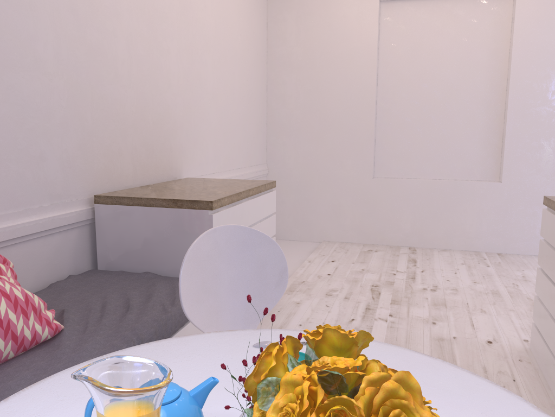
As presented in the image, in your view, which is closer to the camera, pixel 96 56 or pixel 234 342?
pixel 234 342

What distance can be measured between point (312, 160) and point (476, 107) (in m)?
1.71

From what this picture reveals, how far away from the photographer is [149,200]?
7.70 ft

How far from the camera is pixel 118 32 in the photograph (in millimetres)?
2637

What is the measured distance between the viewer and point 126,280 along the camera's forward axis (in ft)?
7.27

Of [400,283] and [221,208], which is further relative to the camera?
[400,283]

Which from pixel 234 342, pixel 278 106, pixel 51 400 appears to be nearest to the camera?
pixel 51 400

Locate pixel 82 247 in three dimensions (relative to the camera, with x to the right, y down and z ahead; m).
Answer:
(-0.99, 0.20, 2.43)

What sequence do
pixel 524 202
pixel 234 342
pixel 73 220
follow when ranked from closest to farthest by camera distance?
pixel 234 342 → pixel 73 220 → pixel 524 202

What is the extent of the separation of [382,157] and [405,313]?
2.30m

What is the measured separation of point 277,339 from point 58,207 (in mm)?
1475

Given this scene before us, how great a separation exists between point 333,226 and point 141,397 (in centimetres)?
472

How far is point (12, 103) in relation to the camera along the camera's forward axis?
77.9 inches

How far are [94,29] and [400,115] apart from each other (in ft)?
10.9

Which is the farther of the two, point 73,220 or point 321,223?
point 321,223

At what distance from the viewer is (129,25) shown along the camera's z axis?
8.94 ft

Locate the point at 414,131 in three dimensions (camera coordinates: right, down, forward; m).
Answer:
(1.41, -0.79, 4.94)

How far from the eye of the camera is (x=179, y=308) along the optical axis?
6.20ft

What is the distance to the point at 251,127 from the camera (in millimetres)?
4775

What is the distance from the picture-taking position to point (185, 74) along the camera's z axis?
3.39 metres

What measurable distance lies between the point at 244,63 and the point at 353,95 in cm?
119

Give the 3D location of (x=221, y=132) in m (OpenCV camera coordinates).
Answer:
(-0.47, -0.64, 4.07)

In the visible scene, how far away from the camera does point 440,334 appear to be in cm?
282
